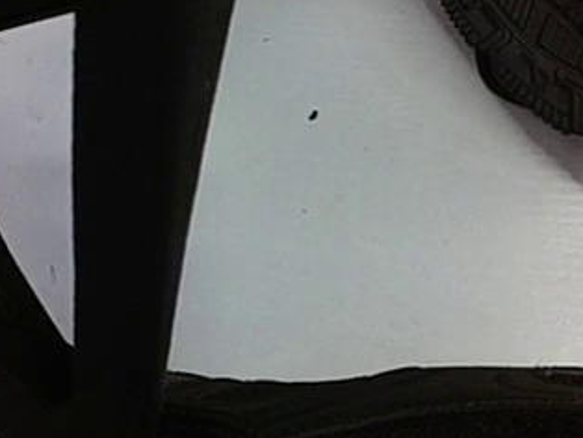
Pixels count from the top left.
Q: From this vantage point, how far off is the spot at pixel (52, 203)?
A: Approximately 259 millimeters.
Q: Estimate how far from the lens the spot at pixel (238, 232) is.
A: Approximately 236 millimeters.
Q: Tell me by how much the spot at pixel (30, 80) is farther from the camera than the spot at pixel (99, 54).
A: by 244 millimeters
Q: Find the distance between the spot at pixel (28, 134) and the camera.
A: About 278 millimeters from the camera.
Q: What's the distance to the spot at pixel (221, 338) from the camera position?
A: That's 221 millimeters.
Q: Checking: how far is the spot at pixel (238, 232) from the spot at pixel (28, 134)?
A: About 120 millimeters.
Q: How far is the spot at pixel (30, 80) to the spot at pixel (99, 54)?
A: They're about 275 millimeters apart.
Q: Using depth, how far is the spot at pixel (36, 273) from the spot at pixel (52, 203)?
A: Best guess: 32 millimeters.
